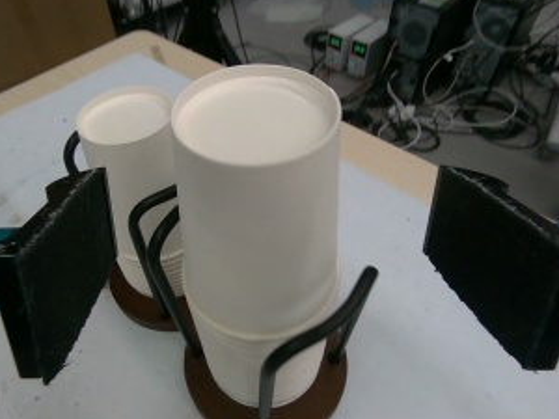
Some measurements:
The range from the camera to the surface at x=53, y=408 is ten inches.
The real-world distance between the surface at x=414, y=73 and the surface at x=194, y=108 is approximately fifty-nine inches.
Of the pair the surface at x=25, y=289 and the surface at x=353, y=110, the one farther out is the surface at x=353, y=110.
